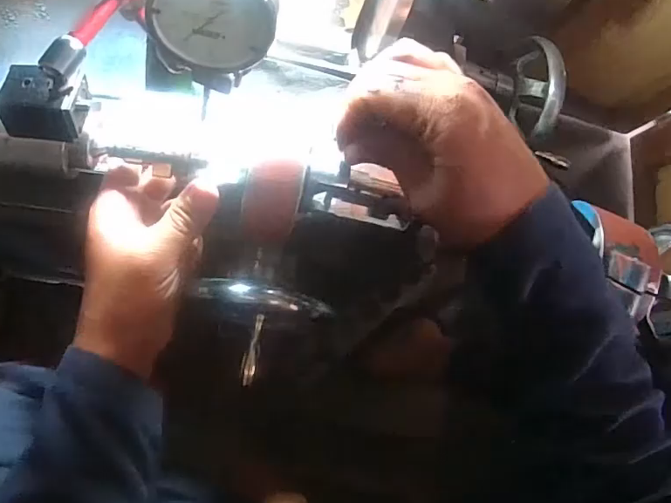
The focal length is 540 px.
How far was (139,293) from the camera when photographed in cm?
29.0

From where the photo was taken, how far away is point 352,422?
29.44 inches

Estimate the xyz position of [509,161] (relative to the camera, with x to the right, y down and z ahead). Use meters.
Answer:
(0.088, -0.048, 0.261)

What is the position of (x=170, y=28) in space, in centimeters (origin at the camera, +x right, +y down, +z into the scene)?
(-6.8, -10.3, 22.0)

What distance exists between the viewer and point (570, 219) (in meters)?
0.281

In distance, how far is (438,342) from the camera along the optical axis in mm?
766

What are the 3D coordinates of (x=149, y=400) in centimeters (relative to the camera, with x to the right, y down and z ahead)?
(-12.2, 9.8, 33.0)

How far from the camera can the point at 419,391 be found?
28.37 inches

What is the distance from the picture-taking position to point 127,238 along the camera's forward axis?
0.968ft

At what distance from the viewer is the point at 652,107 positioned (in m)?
1.204

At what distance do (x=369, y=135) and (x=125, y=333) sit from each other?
17.8 cm

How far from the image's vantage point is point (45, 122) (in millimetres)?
258

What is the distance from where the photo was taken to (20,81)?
248mm
